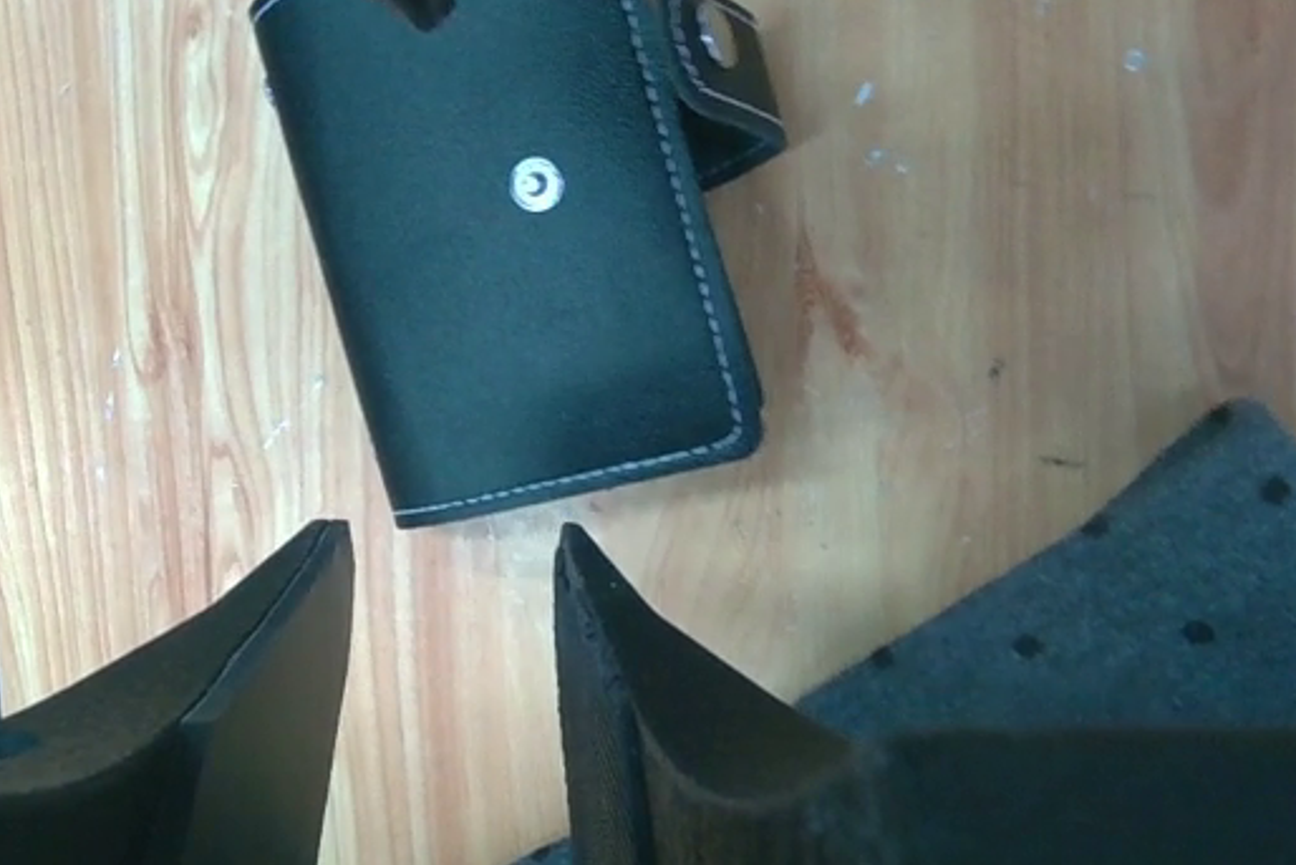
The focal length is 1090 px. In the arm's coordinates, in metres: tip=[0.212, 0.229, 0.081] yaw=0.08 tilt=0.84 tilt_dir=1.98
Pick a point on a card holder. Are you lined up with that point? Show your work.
Card holder: at (515, 139)
Going straight down, the gripper lands at: (540, 496)
Offset right in the image ≈ -0.004 m
Offset up in the image ≈ 0.062 m
Image right, in the arm's axes = (cos(yaw), sin(yaw)) = (cos(0.08), sin(0.08)) = (0.997, 0.080)
Image up, in the arm's axes = (-sin(yaw), cos(yaw)) = (-0.080, 0.997)
Move = offset right × image right + offset up × image up = -0.004 × (0.997, 0.080) + 0.062 × (-0.080, 0.997) = (-0.009, 0.061) m
Goal = tip + move = (0.212, 0.229) + (-0.009, 0.061) = (0.203, 0.290) m
Distance to move = √((-0.009)² + 0.061²) = 0.062 m
Lined up (within 0.02 m)? 0.062 ≥ 0.02, so no
